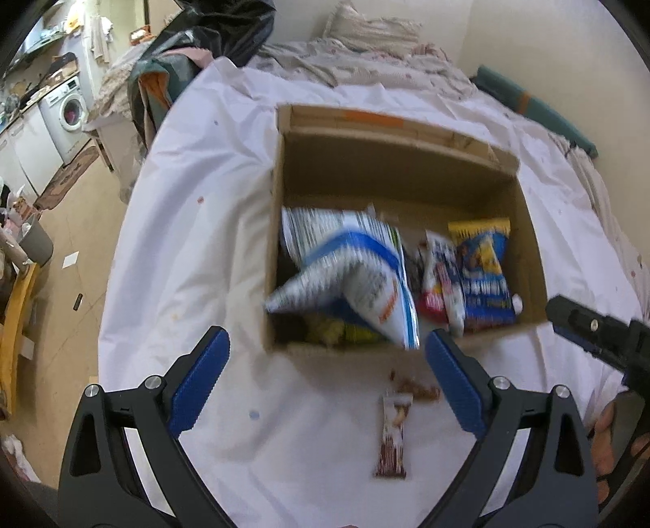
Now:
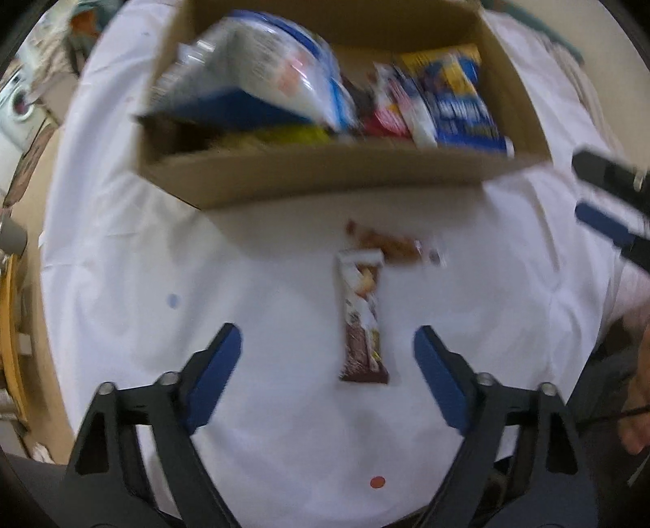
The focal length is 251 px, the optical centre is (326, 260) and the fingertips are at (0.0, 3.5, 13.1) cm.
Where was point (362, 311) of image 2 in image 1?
[395, 435]
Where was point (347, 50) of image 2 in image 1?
[404, 205]
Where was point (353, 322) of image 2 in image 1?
[387, 440]
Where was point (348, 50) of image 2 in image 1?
[405, 204]
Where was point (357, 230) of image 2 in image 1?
[396, 377]
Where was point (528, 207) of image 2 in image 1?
[529, 345]
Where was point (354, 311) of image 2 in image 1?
[389, 434]
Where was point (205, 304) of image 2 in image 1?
[280, 420]
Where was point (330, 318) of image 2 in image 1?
[371, 436]
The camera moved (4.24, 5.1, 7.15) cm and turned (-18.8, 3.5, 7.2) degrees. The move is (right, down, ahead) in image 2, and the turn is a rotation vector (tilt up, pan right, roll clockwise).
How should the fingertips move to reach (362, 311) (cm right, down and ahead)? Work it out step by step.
Same point in image 1: (395, 435)
Lens distortion: too large to triangulate
Depth ≈ 14.9 cm
Right of the camera = (x − centre x) × depth ÷ focal length = (362 − 326) × 14.9 ÷ 251 = 2.1 cm
Down from the camera = (y − centre y) × depth ÷ focal length = (311 − 260) × 14.9 ÷ 251 = 3.0 cm
Offset = (right, down, depth) − fingertips = (2.1, 3.0, 14.9) − (0.0, 3.5, 13.1) = (2.1, -0.5, 1.8) cm
Between the fingers? no
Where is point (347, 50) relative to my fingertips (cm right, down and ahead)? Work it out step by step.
Same point in image 1: (404, 205)
Lens distortion: too large to triangulate
Depth ≈ 19.5 cm
Right of the camera ≈ 2.2 cm
Down from the camera ≈ -22.1 cm
Offset = (right, down, depth) − fingertips = (2.2, -22.1, 19.5) − (0.0, 3.5, 13.1) = (2.2, -25.6, 6.4) cm
Between the fingers? no
